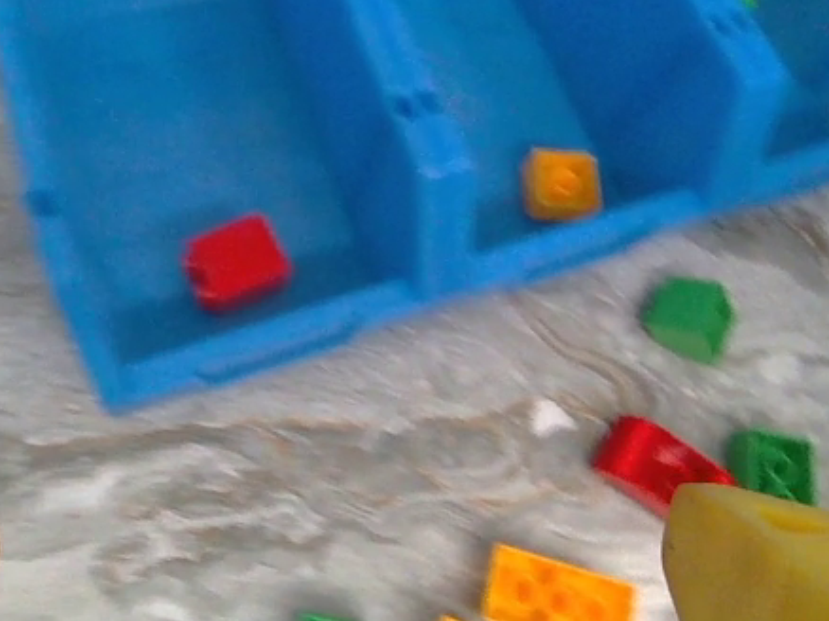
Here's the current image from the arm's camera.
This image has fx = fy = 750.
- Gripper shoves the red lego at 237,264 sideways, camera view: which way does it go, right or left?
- left
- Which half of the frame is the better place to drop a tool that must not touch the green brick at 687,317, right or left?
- left
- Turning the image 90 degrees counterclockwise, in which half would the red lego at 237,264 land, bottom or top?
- bottom
